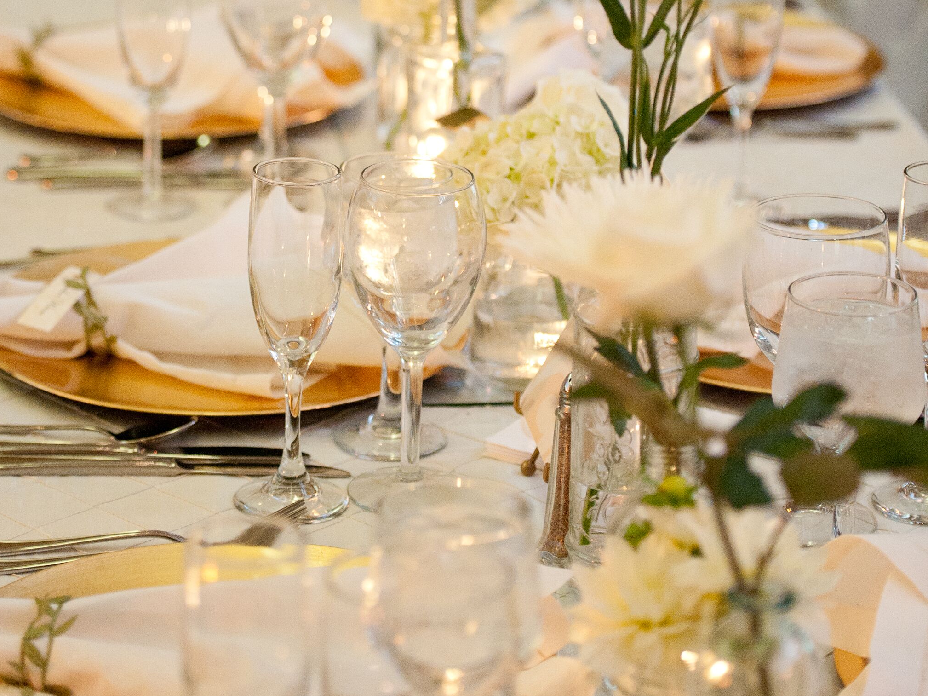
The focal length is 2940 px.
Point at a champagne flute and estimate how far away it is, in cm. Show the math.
Location: (292, 311)
Opposite edges: (296, 159), (306, 520)
Size in pixels = √((306 − 296)² + (520 − 159)²) = 361 px
Physical size ≈ 21.2 cm
Depth = focal length × physical size / size in pixels = 2940 × 21.2 / 361 = 172.7 cm
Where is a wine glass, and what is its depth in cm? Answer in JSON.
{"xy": [519, 548], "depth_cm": 132.4}
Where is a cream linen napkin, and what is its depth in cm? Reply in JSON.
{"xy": [150, 684], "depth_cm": 150.3}
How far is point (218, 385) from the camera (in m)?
1.879
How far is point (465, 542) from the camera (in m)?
1.323
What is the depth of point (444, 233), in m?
1.709
